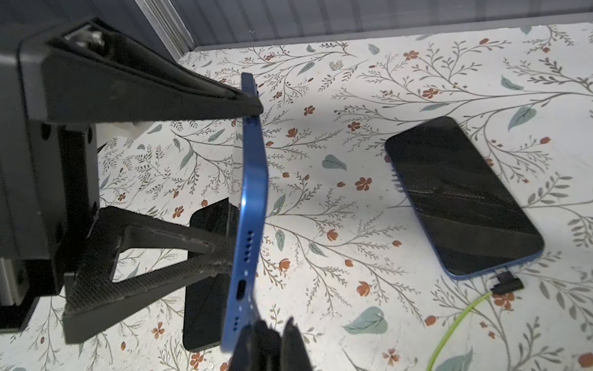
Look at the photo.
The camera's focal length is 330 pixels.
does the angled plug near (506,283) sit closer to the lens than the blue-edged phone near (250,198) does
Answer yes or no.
No.
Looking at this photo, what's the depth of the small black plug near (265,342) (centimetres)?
8.6 centimetres.
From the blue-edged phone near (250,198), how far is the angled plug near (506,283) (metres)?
0.228 metres.
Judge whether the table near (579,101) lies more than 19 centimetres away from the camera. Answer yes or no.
Yes.
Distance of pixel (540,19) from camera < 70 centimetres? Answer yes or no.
Yes.
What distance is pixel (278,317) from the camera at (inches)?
11.5 inches.
